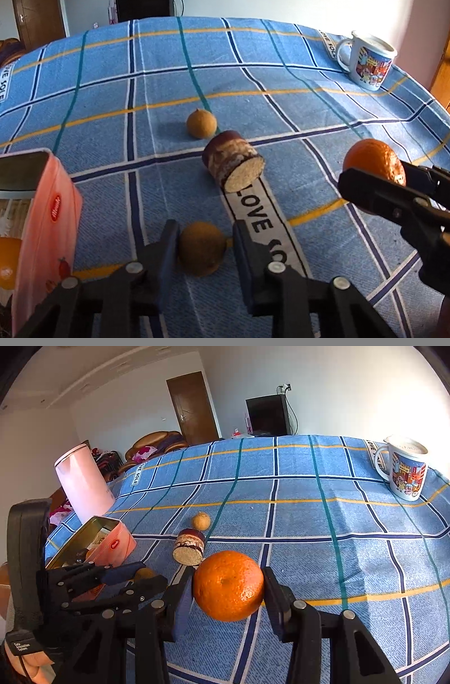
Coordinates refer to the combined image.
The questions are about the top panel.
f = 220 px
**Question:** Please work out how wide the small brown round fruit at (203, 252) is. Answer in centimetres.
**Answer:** Something like 2.5 cm.

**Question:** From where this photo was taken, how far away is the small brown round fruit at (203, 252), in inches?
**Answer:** 4.0 in.

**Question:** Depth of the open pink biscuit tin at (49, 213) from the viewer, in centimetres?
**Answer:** Around 9.3 cm.

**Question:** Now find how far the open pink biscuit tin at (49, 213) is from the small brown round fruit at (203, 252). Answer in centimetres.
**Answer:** I'd say 8.4 cm.

